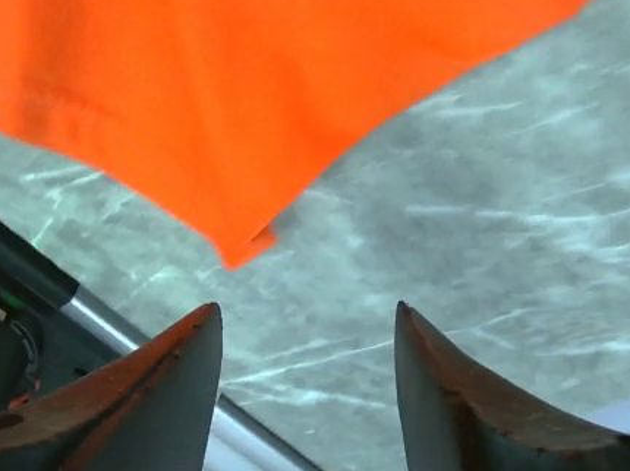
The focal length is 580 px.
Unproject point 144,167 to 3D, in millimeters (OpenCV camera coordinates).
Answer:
(-63, -25, 216)

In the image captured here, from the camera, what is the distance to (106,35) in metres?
0.18

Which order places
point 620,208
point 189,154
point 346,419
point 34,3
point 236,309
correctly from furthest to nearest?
point 346,419 → point 236,309 → point 620,208 → point 189,154 → point 34,3

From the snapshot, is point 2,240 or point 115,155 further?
point 2,240

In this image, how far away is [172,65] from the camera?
0.19 metres

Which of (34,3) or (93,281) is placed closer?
(34,3)

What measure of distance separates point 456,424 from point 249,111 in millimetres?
150

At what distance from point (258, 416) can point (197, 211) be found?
0.15 m

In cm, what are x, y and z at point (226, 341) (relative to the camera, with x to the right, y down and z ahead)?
(-4.3, 5.2, 28.2)

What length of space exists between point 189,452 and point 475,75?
15.2cm

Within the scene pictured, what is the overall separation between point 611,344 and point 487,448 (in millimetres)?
267

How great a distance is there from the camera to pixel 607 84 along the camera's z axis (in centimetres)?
20.1

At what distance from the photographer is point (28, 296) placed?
0.831 feet

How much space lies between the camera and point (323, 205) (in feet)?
0.76

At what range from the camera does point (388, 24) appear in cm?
18.5

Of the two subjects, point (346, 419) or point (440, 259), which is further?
point (346, 419)

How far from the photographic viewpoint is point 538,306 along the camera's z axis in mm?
272

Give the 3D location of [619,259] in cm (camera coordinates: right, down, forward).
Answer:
(13.6, 1.1, 25.4)

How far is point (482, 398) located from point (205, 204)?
0.16 meters

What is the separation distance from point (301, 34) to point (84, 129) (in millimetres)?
83

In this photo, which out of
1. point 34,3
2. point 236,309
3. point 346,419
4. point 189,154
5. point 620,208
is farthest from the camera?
point 346,419

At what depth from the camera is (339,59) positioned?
192 mm

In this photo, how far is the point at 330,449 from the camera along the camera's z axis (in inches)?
13.61
